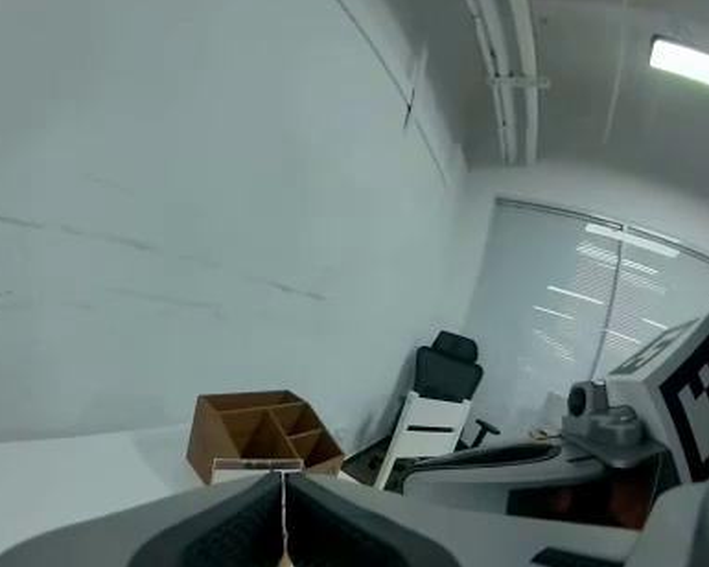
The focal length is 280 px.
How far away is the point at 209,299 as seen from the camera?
0.636 metres

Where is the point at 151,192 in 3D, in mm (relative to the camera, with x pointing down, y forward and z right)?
(-210, 479, -403)

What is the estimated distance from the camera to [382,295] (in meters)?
1.484

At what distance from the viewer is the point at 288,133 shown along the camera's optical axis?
30.67 inches

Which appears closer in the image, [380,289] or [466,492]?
[466,492]

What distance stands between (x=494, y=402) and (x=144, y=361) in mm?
2413

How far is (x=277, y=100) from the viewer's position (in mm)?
722

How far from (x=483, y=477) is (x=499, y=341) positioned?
242.0 centimetres

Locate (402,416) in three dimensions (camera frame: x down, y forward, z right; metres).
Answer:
(0.455, 0.916, 0.183)

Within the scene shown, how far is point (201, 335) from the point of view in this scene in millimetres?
630

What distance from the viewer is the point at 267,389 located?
880mm

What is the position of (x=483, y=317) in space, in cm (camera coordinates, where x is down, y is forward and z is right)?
(25.4, 231.3, 107.6)

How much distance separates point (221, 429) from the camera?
0.952 feet

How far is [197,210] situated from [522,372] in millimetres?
2419

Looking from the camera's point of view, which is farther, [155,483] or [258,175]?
[258,175]

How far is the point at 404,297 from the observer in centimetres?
175.5

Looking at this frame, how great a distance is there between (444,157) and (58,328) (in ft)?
7.393

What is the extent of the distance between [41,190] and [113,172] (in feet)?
0.461

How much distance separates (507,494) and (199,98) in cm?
78.8

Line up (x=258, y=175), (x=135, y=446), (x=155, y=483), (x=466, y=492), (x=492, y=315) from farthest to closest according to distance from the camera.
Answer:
(x=492, y=315) > (x=258, y=175) > (x=135, y=446) > (x=155, y=483) > (x=466, y=492)

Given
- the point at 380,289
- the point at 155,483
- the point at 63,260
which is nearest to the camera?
the point at 155,483

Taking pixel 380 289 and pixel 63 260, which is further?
pixel 380 289

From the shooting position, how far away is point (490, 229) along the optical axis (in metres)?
2.441
